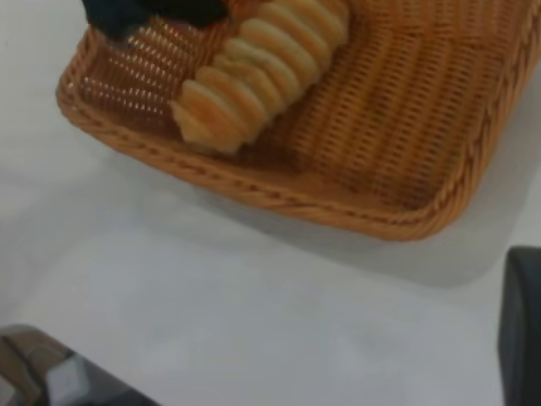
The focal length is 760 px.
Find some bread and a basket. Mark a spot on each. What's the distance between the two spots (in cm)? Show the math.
Bread: pixel (263, 69), depth: about 50.4 cm
Basket: pixel (381, 155), depth: about 49.9 cm
Gap across the image: about 9.6 cm
Depth gap = 50.4 - 49.9 = 0.5 cm
Straight-line distance = sqrt(gap across the image^2 + depth gap^2) = sqrt(9.6^2 + 0.5^2) = 9.6 cm
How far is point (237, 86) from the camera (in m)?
0.49
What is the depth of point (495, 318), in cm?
43.6
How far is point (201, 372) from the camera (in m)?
0.48
